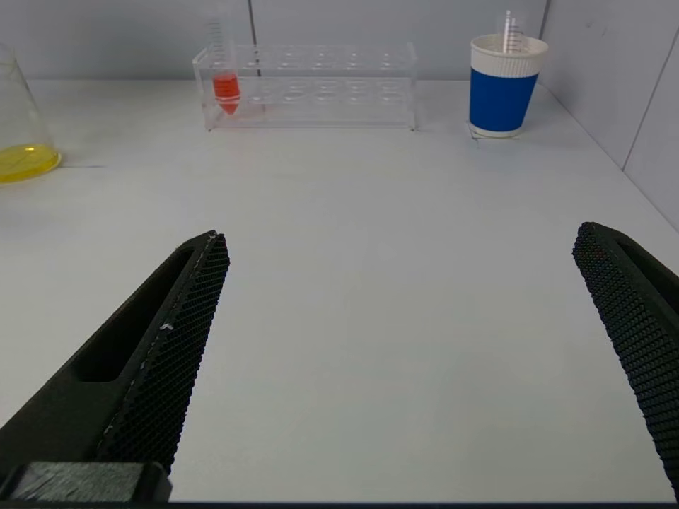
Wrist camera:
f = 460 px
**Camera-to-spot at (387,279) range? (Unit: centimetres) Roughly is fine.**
32

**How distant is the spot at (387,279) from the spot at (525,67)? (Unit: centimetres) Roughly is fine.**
27

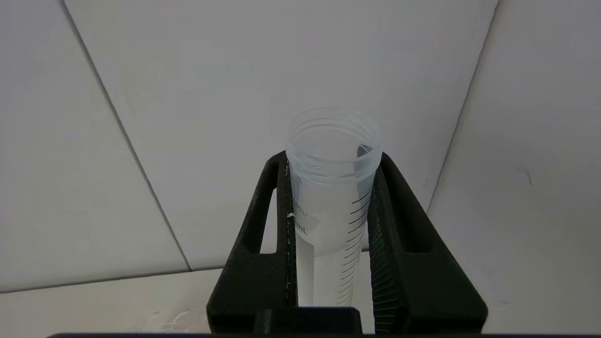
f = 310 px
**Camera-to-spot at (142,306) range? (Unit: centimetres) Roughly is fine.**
45

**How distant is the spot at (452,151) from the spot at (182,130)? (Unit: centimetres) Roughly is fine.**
34

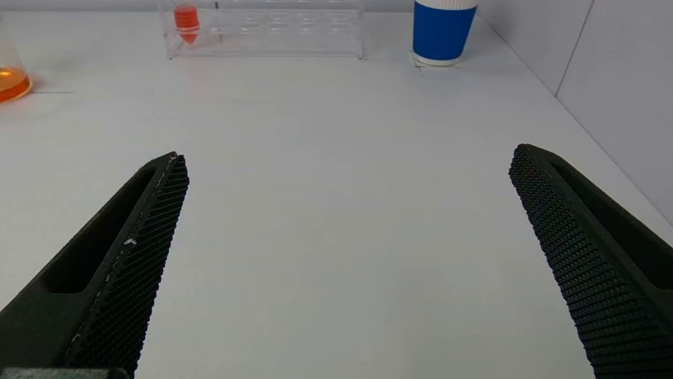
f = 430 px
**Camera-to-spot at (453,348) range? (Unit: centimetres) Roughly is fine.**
23

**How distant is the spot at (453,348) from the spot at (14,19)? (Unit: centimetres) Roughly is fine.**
73

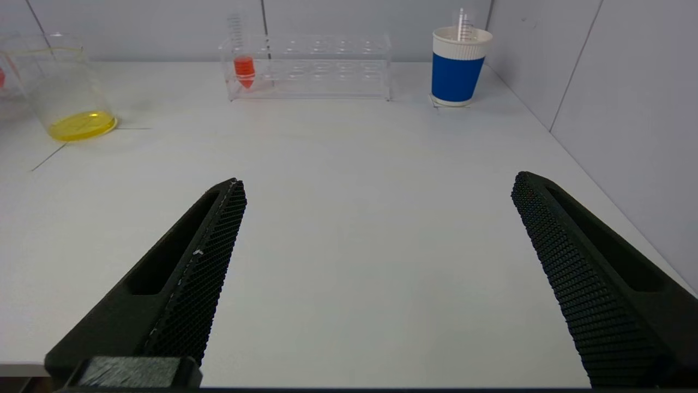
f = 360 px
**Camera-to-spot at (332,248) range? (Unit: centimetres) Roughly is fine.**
29

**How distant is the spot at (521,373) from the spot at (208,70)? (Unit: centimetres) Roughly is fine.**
63

